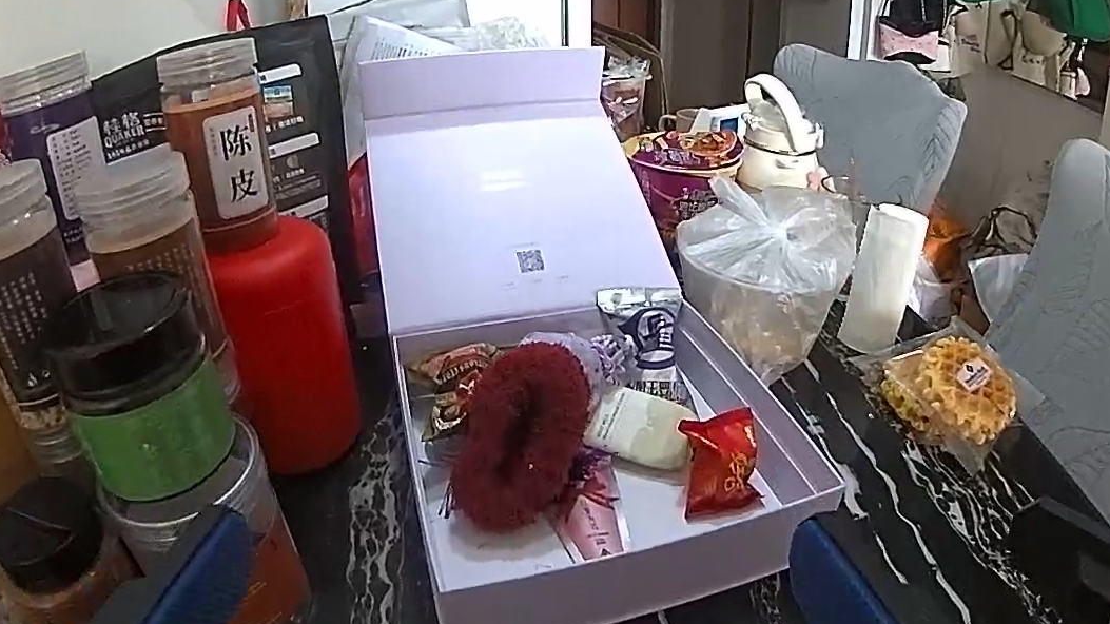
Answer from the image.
- If a curtain were drawn across the photo starting from the left edge, would the amber jar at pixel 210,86 be hidden before the centre is?
- yes
- After turning the printed photo 180 degrees, which side of the red bottle at pixel 280,300 is the fuzzy dark red scrunchie on, left or right?
- left
- Which way, right or left in the image, would the fuzzy dark red scrunchie be shoved if the amber jar were pushed straight into it?
- right
